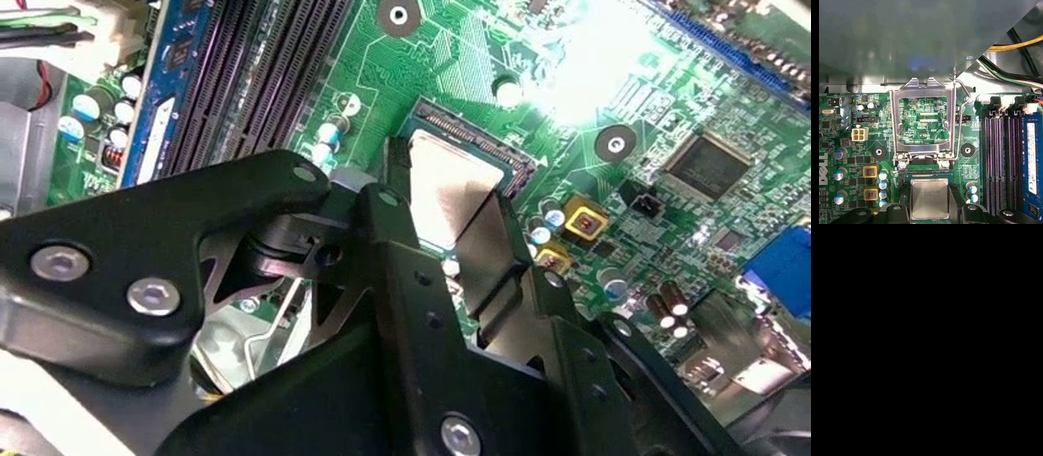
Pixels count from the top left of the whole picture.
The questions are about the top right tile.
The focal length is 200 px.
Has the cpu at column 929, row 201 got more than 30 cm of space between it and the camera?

No.

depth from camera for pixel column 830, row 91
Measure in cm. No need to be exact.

Approximately 17 cm.

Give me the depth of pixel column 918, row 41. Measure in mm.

Approximately 83 mm.

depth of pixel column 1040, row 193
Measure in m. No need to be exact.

Approximately 0.15 m.

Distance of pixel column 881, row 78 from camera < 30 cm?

Yes.

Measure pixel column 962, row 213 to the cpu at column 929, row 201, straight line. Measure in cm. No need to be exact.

Approximately 6 cm.

